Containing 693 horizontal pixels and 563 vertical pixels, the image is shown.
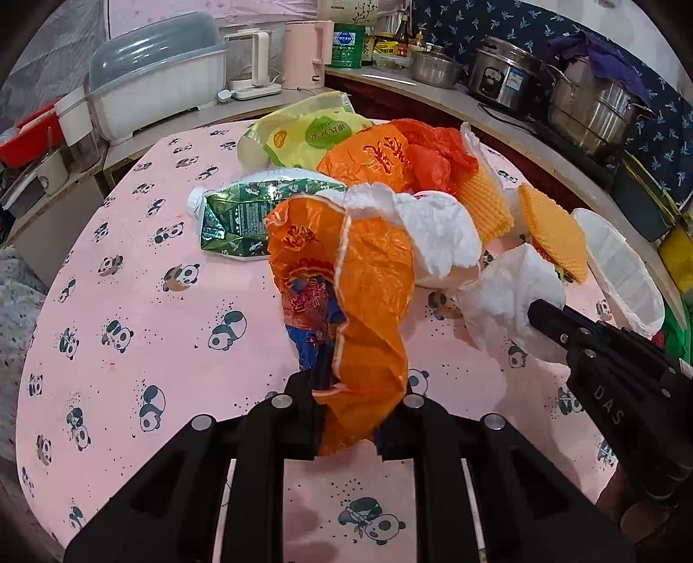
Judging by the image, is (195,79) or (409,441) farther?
(195,79)

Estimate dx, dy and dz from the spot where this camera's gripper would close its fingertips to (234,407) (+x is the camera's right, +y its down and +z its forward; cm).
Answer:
(-6.8, 4.2, 0.7)

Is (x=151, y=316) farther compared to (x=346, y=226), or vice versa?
(x=151, y=316)

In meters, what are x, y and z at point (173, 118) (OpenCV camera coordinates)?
(-0.465, -0.433, 0.497)

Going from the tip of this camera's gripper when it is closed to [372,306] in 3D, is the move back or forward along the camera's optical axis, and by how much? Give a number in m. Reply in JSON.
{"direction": "back", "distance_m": 0.051}

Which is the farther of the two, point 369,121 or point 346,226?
point 369,121

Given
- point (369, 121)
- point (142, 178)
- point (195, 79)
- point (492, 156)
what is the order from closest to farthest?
point (369, 121), point (142, 178), point (492, 156), point (195, 79)

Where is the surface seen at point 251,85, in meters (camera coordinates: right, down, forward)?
(-0.274, -0.556, 0.573)

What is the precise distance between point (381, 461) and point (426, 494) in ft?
0.32

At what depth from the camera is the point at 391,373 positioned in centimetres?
7.6

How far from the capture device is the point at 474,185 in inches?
8.85

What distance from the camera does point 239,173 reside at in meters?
0.29

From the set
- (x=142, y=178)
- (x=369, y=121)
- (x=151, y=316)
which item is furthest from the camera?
(x=142, y=178)

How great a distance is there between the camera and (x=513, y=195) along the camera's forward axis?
229 mm

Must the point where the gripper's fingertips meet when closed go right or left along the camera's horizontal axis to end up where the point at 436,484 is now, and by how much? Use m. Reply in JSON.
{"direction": "right", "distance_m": 0.020}

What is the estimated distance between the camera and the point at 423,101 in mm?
531

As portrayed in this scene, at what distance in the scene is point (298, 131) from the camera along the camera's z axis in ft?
0.72

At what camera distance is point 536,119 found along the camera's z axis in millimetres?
749

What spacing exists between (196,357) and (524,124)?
0.93m

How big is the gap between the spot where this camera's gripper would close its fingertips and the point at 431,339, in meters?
0.07

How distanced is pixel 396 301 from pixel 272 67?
959mm

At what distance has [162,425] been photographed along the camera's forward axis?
0.12 meters

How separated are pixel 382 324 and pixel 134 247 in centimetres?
26.4

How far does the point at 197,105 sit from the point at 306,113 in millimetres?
569

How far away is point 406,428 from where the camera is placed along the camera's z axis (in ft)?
0.23

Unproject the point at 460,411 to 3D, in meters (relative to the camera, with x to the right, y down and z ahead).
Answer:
(0.071, 0.082, 0.143)

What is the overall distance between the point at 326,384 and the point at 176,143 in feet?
1.63
